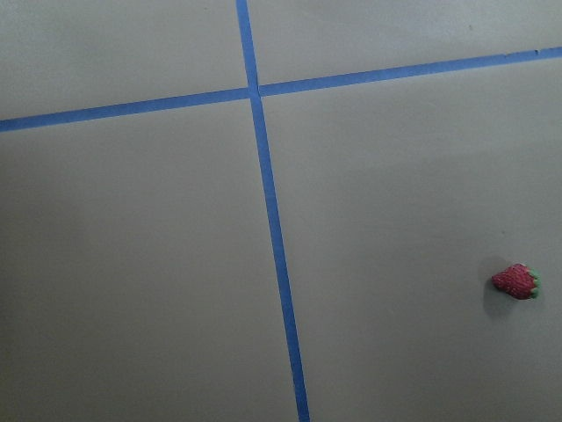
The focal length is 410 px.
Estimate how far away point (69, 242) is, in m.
0.352
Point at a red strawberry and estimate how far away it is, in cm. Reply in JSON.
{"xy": [520, 281], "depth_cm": 34.7}
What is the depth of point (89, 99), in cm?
35.3
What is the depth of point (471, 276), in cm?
37.2
